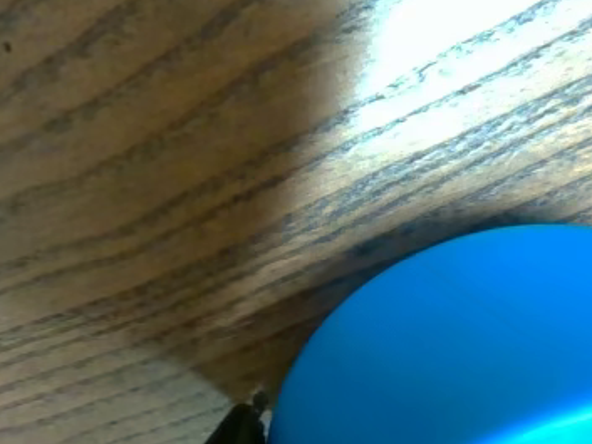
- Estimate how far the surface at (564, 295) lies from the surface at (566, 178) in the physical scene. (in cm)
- 2.9 cm
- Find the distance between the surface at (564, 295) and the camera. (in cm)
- 6.7 cm
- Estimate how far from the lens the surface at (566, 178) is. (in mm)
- 88 mm
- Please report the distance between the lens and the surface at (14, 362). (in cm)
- 9.8 cm
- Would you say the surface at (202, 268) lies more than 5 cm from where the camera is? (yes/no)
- yes
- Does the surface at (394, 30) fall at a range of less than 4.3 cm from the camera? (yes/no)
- no
